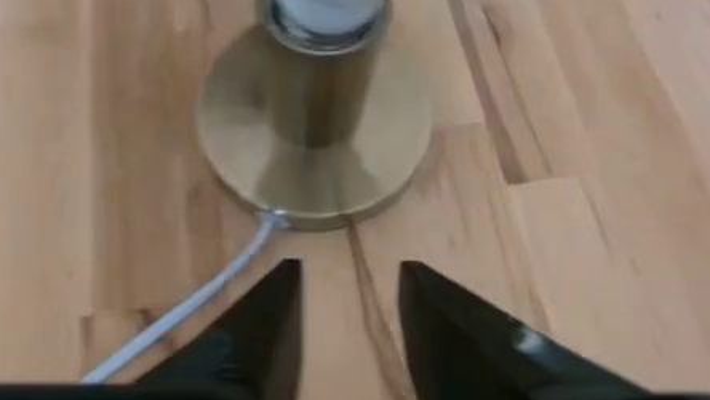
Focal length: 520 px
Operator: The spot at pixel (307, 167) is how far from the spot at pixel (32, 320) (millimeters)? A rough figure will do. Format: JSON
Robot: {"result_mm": 119}
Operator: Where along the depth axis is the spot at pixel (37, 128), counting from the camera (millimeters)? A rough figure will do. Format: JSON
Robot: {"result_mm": 210}
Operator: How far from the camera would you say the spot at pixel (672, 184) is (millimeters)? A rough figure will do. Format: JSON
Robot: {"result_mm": 235}
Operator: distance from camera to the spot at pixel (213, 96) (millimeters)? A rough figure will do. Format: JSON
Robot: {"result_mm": 219}
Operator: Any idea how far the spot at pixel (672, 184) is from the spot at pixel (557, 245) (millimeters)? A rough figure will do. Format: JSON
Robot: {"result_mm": 61}
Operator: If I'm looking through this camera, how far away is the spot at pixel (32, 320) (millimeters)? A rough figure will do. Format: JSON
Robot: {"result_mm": 183}
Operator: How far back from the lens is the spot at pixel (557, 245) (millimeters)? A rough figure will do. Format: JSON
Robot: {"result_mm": 219}
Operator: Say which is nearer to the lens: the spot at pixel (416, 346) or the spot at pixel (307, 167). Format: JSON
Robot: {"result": "spot at pixel (416, 346)"}
